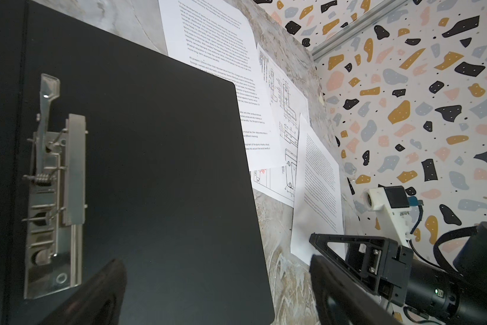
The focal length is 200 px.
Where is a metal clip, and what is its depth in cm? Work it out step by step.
Location: (54, 219)
Edge pixels: (29, 186), (84, 187)
Apparent size = √((84 − 29)² + (187 − 186)²) = 55 px
True size ≈ 3.6 cm
Depth = focal length × true size ÷ apparent size = 200 × 3.6 ÷ 55 = 13.1 cm
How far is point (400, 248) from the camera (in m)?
0.243
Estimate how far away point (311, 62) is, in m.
0.637
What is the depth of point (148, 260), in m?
0.163
